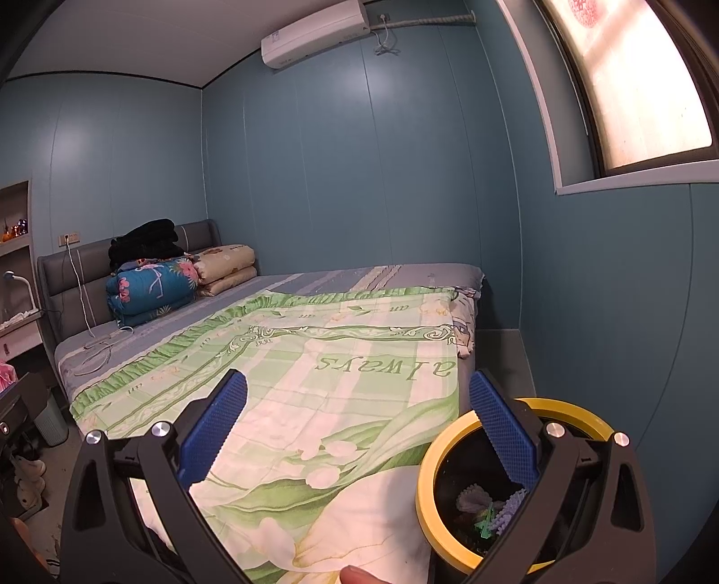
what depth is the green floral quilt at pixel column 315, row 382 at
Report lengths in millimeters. Approximately 615 mm.
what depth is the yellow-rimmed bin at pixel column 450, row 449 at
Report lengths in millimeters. Approximately 298 mm.
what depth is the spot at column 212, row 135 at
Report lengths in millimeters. Approximately 2221 mm.
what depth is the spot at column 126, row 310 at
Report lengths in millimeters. Approximately 1203 mm.
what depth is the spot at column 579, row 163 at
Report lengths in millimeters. Approximately 627 mm.
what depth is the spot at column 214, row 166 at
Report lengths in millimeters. Approximately 2304 mm.
